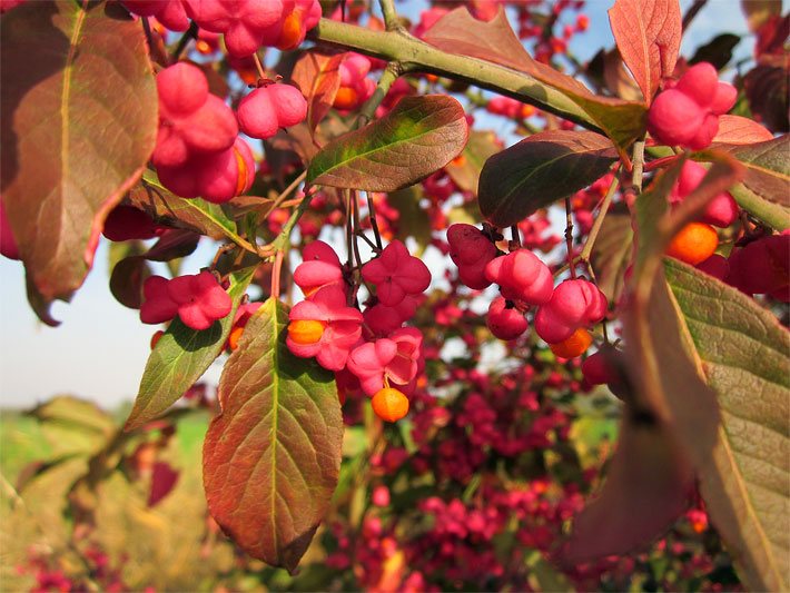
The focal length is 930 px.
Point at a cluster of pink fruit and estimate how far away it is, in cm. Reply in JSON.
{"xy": [357, 332], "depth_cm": 16.0}
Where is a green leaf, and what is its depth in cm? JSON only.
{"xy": [273, 445], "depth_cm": 15.8}
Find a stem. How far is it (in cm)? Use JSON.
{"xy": [451, 68], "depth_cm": 17.1}
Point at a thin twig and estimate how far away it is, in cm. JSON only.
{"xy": [599, 220], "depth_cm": 14.7}
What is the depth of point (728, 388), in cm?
13.1
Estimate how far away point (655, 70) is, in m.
0.155
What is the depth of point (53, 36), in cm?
12.7
